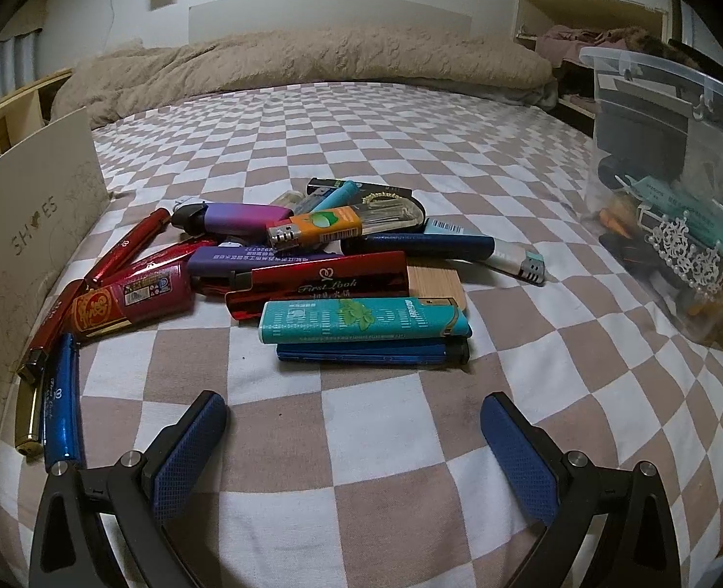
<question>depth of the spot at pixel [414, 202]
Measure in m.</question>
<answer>0.186 m</answer>
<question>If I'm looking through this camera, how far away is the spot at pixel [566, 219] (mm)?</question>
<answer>237 mm</answer>
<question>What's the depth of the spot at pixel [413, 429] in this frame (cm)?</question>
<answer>9.6 cm</answer>
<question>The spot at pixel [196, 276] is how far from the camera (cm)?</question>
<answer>13.5 cm</answer>
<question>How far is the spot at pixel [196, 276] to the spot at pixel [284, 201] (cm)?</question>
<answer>9.1 cm</answer>
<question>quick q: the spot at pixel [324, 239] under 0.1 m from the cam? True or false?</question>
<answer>False</answer>
